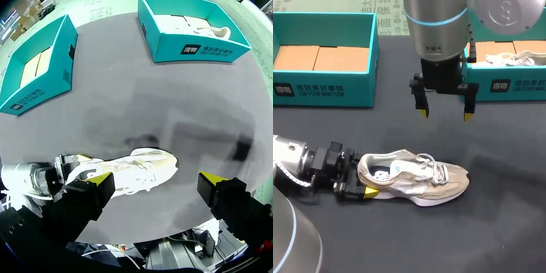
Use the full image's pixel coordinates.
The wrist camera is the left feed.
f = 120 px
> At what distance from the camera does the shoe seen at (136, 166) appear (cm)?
26.4 centimetres
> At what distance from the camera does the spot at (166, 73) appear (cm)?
33.7 centimetres
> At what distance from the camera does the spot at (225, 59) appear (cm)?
30.3 centimetres
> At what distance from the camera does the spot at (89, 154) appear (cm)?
34.7 centimetres
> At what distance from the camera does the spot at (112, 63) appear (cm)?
34.2 centimetres
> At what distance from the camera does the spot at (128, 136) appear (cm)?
34.3 centimetres
